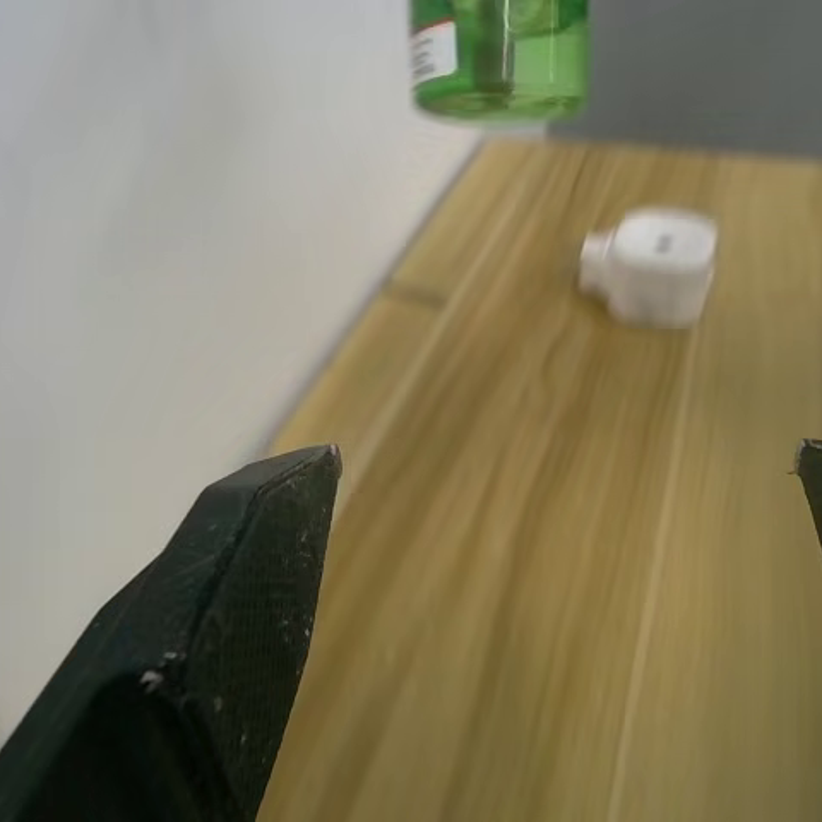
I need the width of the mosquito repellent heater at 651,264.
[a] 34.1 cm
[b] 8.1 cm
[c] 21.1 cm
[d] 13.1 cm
[b] 8.1 cm
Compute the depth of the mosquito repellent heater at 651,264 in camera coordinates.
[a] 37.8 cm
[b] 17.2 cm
[a] 37.8 cm
